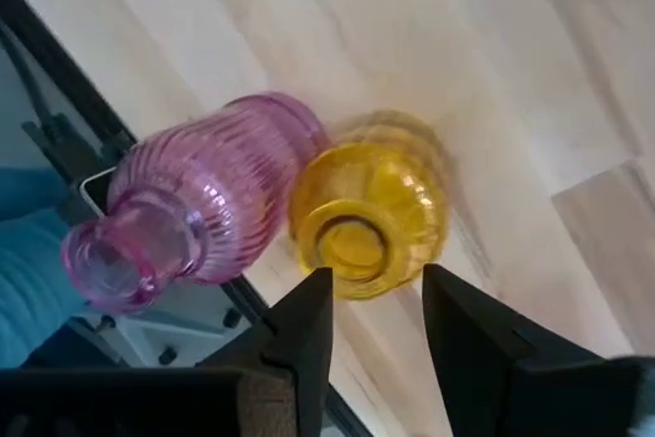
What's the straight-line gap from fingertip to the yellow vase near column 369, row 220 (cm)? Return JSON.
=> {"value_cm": 2.8}
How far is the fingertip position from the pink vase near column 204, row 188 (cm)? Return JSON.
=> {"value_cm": 7.2}
